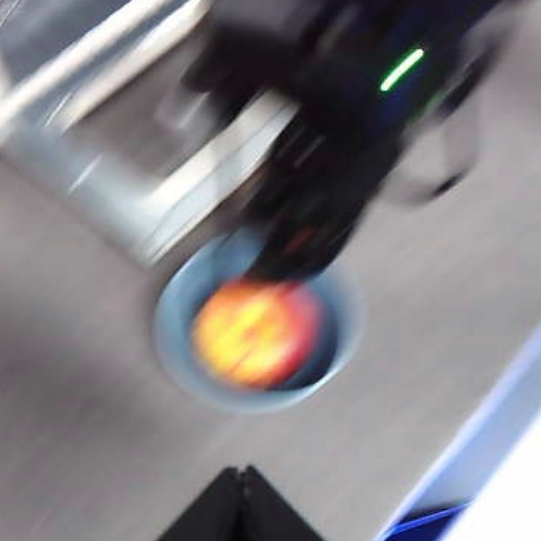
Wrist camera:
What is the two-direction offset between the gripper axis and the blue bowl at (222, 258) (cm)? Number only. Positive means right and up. -1, -4
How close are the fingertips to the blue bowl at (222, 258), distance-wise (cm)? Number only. 34
